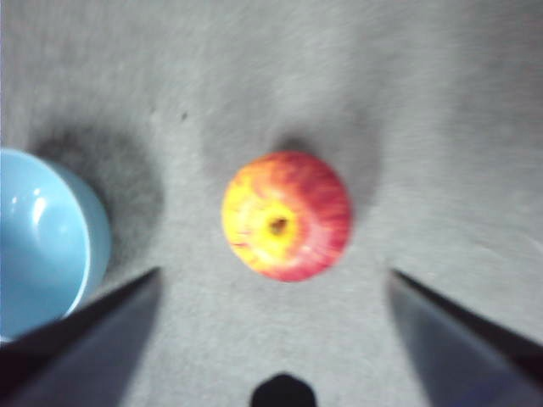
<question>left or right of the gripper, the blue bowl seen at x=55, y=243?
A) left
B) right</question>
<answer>A)</answer>
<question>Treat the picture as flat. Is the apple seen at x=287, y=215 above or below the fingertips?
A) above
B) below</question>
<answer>A)</answer>
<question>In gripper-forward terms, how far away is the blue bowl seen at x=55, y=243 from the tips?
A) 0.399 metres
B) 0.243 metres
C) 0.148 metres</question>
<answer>C)</answer>
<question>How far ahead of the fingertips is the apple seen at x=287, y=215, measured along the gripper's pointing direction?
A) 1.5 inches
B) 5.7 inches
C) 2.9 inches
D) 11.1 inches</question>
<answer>C)</answer>
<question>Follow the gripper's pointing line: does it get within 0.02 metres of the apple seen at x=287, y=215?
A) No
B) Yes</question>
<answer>B)</answer>
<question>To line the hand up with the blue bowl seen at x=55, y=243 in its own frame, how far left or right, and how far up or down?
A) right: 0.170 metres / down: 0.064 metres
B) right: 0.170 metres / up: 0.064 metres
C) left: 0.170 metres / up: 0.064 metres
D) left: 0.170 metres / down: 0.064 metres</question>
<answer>D)</answer>
